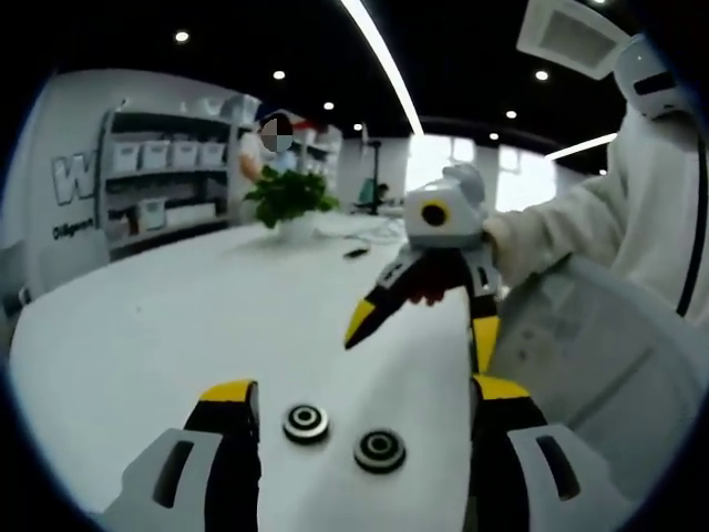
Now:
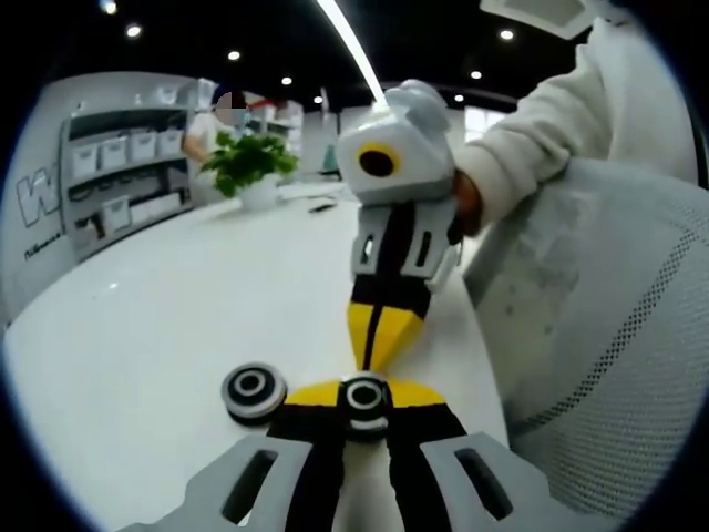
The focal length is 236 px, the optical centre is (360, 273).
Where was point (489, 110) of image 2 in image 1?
[522, 149]
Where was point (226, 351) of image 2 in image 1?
[279, 387]
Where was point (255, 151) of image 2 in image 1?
[298, 189]
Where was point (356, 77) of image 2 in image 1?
[396, 109]
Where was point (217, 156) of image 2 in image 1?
[262, 188]
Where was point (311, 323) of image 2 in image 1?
[346, 373]
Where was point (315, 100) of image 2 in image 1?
[354, 127]
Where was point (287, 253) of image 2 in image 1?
[326, 302]
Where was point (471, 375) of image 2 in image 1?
[456, 425]
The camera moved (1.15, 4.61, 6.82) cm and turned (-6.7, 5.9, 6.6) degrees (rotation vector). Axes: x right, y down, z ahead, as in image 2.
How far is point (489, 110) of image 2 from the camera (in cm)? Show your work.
Match in image 1: (522, 149)
Lens distortion: too large to triangulate
Depth by eye ≈ 377.1 cm
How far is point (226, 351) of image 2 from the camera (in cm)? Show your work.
Match in image 1: (279, 387)
Lens distortion: too large to triangulate
Depth by eye ≈ 16.7 cm
